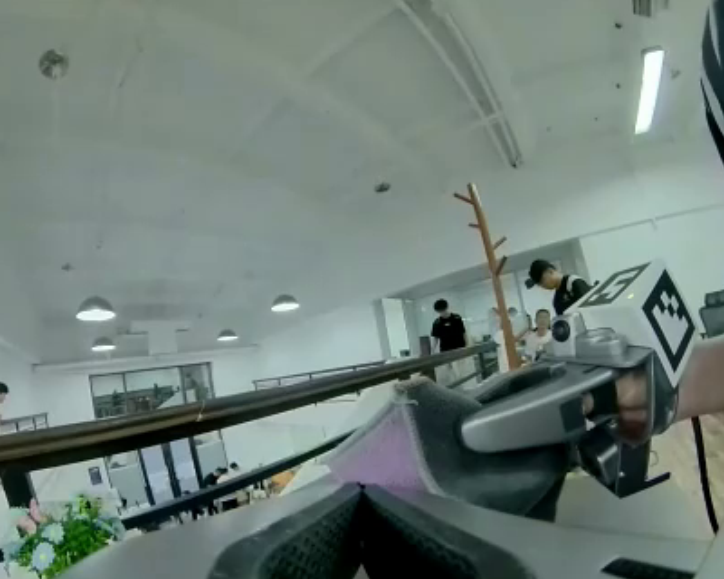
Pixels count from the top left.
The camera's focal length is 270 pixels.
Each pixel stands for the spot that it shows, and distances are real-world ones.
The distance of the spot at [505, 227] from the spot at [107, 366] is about 8.10 m.
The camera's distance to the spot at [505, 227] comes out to 3.70 m.
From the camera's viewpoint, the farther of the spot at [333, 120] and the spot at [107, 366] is the spot at [107, 366].
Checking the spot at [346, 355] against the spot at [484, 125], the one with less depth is the spot at [484, 125].
